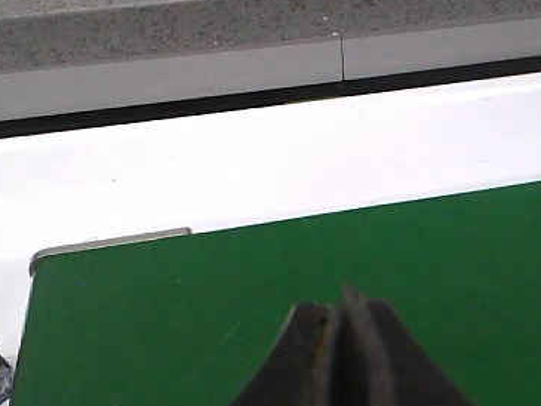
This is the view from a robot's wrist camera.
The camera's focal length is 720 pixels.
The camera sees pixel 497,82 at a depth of 54.6 centimetres.
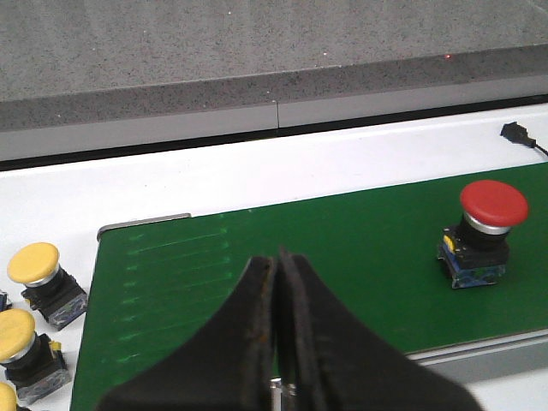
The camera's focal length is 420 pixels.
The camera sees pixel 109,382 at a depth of 26.6 centimetres.
